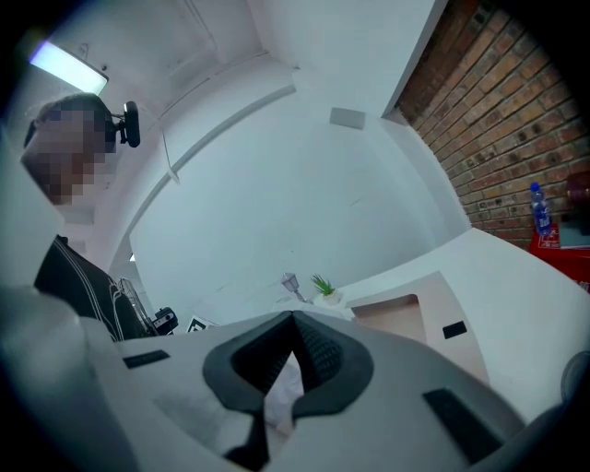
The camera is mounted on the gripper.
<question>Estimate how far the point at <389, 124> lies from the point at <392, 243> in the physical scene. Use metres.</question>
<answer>0.709 m</answer>
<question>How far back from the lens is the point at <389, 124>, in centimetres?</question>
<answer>59.2 cm</answer>
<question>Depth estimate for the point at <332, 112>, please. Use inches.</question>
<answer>26.9 in</answer>
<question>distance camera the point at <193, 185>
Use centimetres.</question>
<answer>87.8 cm</answer>
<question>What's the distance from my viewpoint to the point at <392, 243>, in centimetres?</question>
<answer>72.1 cm</answer>
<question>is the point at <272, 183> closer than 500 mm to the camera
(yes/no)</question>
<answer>no</answer>
